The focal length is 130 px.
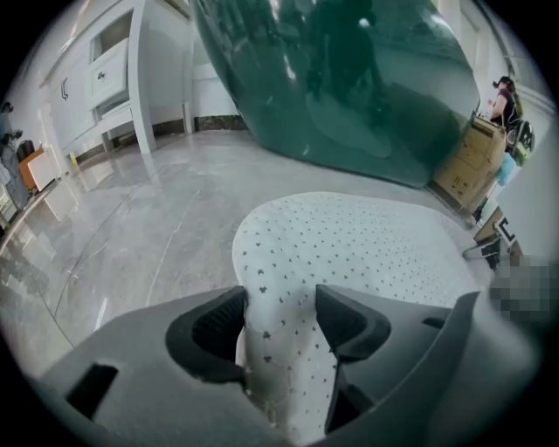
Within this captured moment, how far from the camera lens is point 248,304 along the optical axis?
0.338 feet

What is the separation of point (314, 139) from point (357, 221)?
0.735 feet

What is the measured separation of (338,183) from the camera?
286mm

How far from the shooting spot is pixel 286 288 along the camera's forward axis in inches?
4.41

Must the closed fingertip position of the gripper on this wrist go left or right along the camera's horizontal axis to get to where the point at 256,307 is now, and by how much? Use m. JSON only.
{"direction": "left", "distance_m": 0.028}

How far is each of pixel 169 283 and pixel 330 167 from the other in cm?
41.0

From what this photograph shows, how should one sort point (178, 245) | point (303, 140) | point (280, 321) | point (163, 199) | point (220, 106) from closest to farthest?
point (280, 321), point (178, 245), point (163, 199), point (303, 140), point (220, 106)

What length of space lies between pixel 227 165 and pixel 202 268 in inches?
9.92

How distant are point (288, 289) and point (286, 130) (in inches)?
13.16

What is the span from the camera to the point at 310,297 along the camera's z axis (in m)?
0.112

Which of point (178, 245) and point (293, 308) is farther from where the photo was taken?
point (178, 245)

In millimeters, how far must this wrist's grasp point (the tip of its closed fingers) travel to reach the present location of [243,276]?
43

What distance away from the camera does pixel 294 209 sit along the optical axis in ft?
0.597

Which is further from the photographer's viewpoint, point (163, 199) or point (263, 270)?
point (163, 199)

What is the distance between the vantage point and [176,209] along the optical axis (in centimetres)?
16.4

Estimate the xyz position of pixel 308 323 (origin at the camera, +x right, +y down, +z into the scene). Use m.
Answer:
(0.026, 0.091, 0.101)

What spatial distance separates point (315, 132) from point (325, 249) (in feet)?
0.893

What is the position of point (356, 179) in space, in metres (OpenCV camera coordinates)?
(0.216, -0.122, 0.331)

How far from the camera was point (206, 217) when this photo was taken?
16.0 cm

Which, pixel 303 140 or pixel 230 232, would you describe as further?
pixel 303 140

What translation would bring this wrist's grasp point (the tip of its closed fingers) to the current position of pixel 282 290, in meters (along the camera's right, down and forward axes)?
(-0.006, 0.007, 0.000)

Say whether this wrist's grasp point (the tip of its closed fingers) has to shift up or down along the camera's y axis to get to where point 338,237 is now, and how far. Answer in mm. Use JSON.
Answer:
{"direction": "up", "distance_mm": 34}

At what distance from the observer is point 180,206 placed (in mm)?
169

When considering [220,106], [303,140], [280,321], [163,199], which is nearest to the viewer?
[280,321]

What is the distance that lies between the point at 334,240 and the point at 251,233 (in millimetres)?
99

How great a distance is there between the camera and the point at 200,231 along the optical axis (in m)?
0.143

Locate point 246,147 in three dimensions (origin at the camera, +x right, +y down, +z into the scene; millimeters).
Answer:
(-111, -251, 399)
